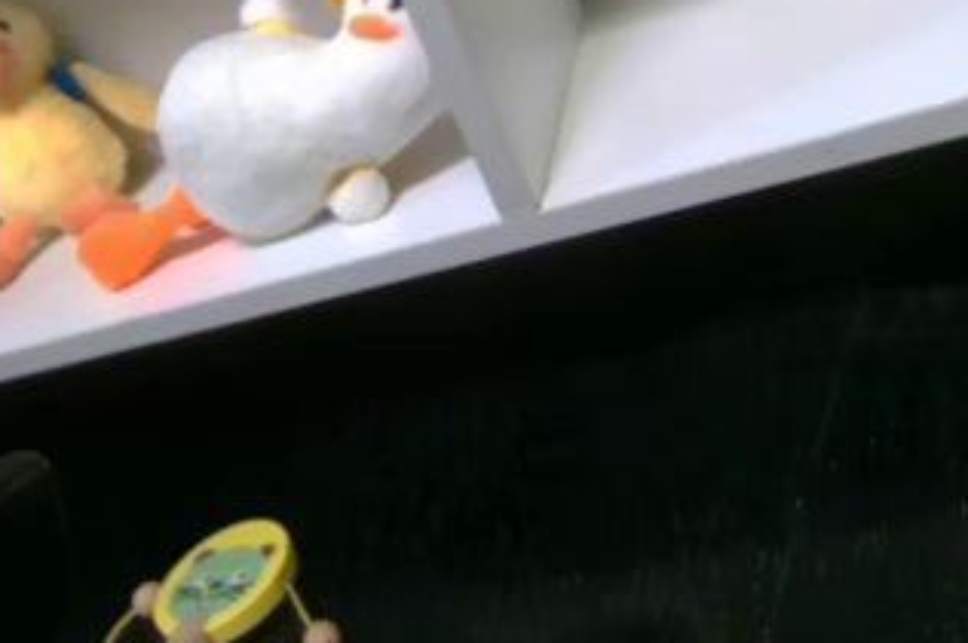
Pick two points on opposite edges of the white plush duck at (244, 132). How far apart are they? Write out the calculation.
True size ≈ 7.2 cm
Edges: (214, 42), (278, 234)
Apparent size = √((278 − 214)² + (234 − 42)²) = 202 px
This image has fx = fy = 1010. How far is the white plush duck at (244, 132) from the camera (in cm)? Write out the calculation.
Distance from the camera = focal length × true size ÷ apparent size = 1010 × 7.2 ÷ 202 = 36.0 cm
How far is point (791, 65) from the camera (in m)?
0.34
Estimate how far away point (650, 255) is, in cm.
43.0
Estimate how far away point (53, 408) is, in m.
0.53
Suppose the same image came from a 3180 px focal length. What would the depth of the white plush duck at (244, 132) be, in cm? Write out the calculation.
Distance from the camera = focal length × true size ÷ apparent size = 3180 × 7.2 ÷ 202 = 113.3 cm
